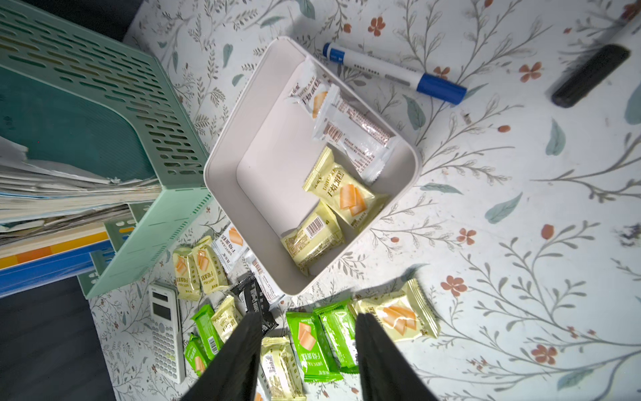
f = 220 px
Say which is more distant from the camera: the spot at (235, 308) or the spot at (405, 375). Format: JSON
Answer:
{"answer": "spot at (235, 308)"}
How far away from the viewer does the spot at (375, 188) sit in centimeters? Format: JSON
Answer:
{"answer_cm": 23.7}
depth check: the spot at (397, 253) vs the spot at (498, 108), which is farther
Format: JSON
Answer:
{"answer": "spot at (397, 253)"}
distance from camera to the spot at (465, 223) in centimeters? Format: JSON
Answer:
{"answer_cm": 20.7}
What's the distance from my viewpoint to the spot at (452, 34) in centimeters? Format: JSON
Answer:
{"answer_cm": 19.9}
